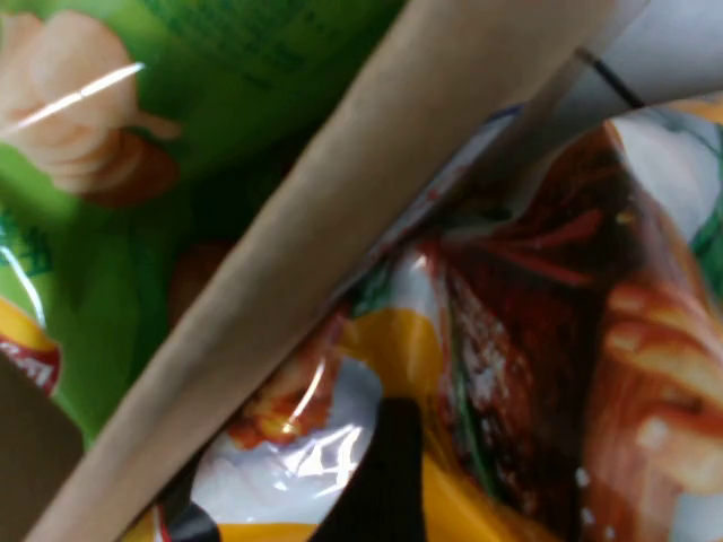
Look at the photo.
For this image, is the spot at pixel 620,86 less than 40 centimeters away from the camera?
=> yes
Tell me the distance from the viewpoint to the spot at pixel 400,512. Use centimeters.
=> 7.8 centimeters
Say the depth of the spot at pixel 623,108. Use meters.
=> 0.238 meters
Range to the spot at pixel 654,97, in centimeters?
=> 23.2 centimeters
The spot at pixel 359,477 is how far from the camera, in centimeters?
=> 8.6 centimeters
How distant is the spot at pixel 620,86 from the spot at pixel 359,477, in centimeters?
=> 19.7 centimeters
